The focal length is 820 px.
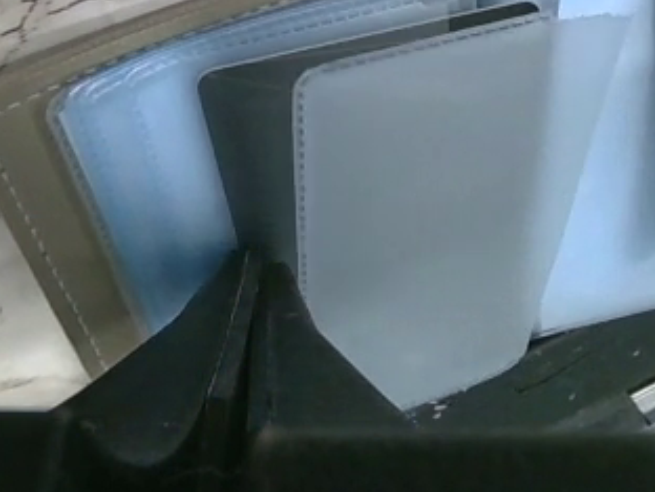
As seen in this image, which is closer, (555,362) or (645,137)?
(645,137)

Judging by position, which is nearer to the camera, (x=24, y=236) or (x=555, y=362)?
(x=24, y=236)

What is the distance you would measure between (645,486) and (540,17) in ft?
0.336

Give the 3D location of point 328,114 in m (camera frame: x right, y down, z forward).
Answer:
(0.000, -0.020, 0.123)

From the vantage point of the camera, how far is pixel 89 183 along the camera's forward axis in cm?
12.8

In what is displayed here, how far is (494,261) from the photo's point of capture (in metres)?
0.154

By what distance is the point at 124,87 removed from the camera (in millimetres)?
120

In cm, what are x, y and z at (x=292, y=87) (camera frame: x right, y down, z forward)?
(-0.5, -2.3, 11.9)

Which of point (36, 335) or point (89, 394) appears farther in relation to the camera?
point (36, 335)

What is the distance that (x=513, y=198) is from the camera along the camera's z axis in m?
0.144

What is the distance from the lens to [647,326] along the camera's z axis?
23.6 cm

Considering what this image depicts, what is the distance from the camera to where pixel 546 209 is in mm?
150

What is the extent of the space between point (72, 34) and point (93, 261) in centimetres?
4.0

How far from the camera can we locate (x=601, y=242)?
0.174 meters

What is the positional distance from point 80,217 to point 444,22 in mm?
66

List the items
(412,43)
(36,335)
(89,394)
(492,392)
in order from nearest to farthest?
(89,394), (412,43), (36,335), (492,392)

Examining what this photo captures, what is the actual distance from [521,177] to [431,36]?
33 millimetres

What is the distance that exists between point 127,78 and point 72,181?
0.065 feet

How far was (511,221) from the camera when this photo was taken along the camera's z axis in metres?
0.148

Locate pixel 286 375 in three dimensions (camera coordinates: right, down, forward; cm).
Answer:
(-0.5, 1.4, 9.1)

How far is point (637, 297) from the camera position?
18.8 cm

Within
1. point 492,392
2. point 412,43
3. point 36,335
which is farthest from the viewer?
point 492,392

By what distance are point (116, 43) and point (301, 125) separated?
0.099 ft
